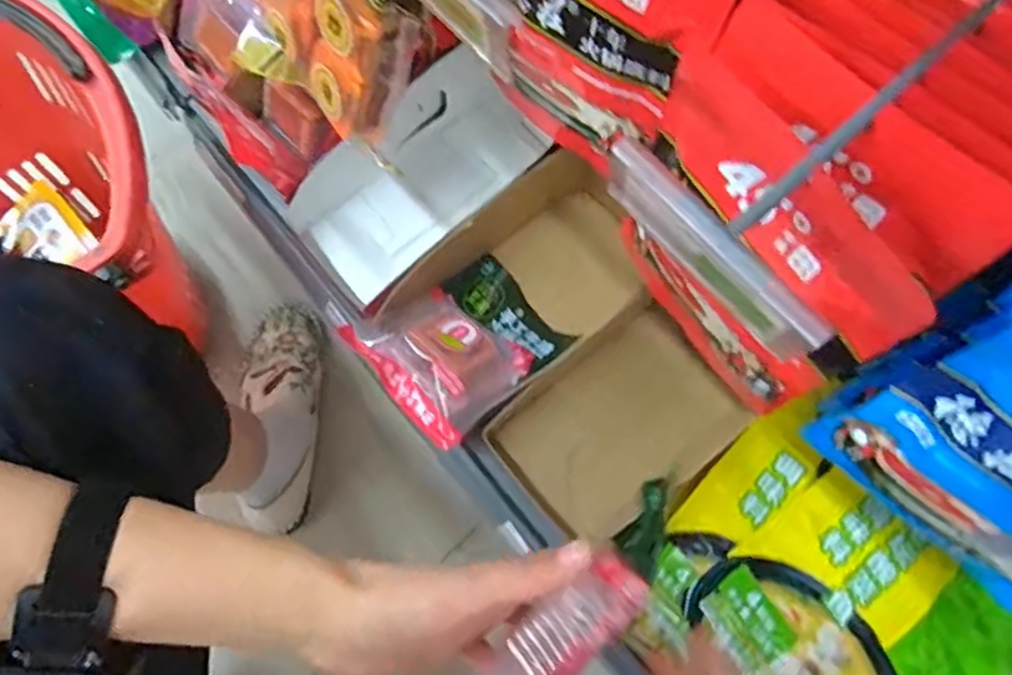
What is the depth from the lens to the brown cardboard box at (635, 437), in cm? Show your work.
Edges: (535, 499), (697, 356)
Actual size across the view ~ 17.6 cm
Apparent size = sqrt((697 - 535)**2 + (499 - 356)**2) = 216 px
Focal length ~ 720 px
Distance = focal length * actual size / apparent size = 720 * 17.6 / 216 = 58.7 cm
